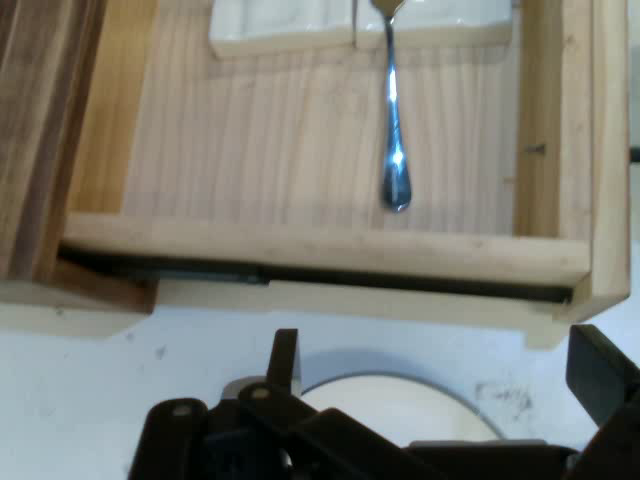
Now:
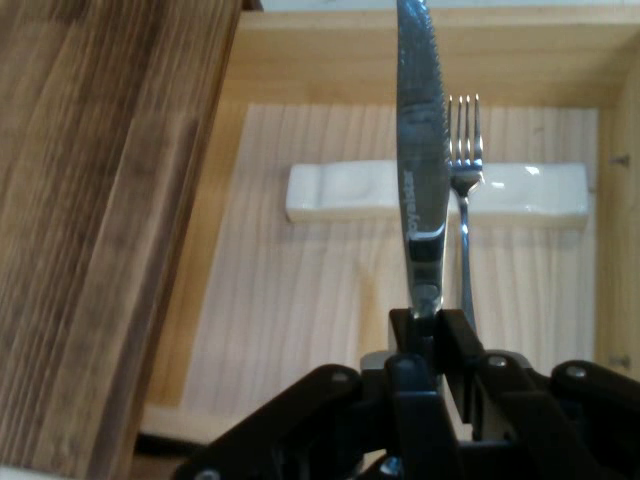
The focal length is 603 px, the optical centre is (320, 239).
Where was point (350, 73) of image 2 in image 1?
out of view
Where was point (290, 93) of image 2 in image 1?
out of view
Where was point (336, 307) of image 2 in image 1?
[266, 138]
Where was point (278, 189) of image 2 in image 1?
[204, 27]
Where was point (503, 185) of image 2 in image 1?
[428, 0]
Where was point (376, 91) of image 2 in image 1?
out of view
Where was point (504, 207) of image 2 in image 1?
[429, 21]
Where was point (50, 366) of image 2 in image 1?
out of view
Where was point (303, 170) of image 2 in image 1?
[227, 1]
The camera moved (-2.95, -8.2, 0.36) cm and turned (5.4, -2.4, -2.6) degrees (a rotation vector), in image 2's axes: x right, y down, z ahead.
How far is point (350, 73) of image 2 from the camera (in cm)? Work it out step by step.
In image 1: out of view, so can't triangulate
Depth by eye ≈ 46.0 cm
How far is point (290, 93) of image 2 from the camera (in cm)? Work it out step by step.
In image 1: out of view, so can't triangulate
Depth by eye ≈ 49.5 cm
